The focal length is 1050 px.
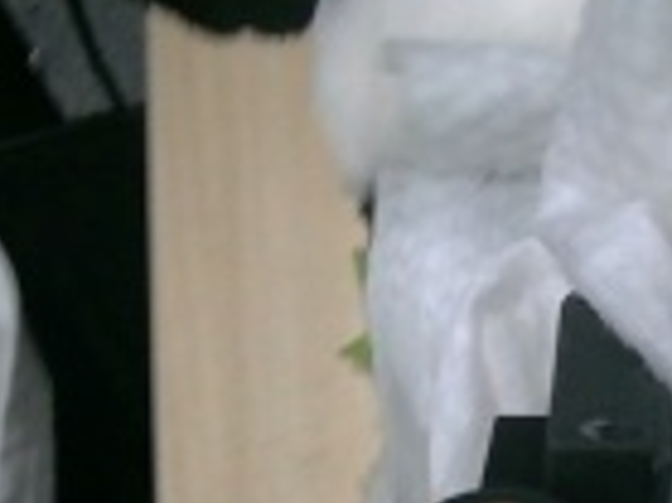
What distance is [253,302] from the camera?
0.846 feet

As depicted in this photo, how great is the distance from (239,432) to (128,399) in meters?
0.138

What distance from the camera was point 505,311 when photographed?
0.096 m

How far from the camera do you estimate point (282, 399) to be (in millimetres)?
245

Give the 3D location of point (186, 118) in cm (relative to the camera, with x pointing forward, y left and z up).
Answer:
(28.6, 3.6, 3.4)

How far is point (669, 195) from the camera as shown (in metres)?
0.088

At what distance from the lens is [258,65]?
0.285 metres

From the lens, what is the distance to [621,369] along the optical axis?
0.083m

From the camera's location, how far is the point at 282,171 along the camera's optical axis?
10.62 inches

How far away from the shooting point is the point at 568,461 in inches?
2.90

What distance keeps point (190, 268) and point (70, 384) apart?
0.131 meters

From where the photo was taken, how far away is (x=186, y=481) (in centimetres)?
24.5

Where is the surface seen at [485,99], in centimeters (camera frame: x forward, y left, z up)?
(10.6, -1.5, 1.5)

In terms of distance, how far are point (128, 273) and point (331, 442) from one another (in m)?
0.176

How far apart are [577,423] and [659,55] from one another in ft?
0.106

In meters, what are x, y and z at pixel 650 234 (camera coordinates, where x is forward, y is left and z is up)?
(0.087, -0.027, 0.002)
